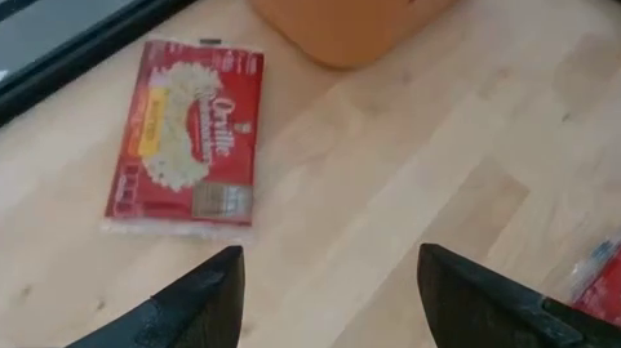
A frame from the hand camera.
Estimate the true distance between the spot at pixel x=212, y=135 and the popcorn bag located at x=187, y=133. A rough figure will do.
roughly 0.02 meters
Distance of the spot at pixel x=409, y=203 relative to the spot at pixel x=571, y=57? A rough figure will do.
roughly 0.25 meters
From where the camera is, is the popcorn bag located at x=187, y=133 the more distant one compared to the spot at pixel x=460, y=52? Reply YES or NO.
NO
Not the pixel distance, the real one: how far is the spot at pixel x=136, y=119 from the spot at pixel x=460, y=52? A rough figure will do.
roughly 0.31 meters
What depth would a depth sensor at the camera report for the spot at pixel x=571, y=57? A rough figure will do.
roughly 0.43 meters
